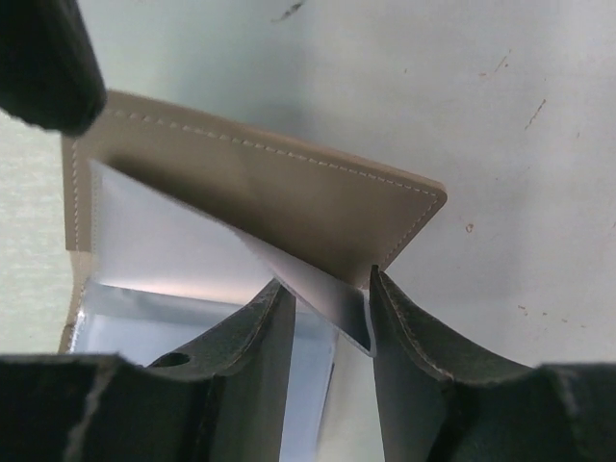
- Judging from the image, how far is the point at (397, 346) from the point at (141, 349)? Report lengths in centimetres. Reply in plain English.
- distance from the point at (397, 346) to the point at (141, 349) is roughly 11.5 cm
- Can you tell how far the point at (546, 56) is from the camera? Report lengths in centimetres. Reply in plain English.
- The point at (546, 56) sits 17.0 cm from the camera.
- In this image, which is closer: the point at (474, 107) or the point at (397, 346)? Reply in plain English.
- Comparing the point at (474, 107) and the point at (397, 346), the smaller distance from the camera belongs to the point at (397, 346).
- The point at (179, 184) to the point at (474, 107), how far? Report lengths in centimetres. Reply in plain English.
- Measured in 3D, the distance from the point at (179, 184) to the point at (474, 107) is 12.5 cm.
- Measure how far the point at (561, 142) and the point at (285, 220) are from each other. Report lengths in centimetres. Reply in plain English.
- From the point at (561, 142) to the point at (285, 220) it is 14.3 cm.
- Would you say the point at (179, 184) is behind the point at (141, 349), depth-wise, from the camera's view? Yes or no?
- no
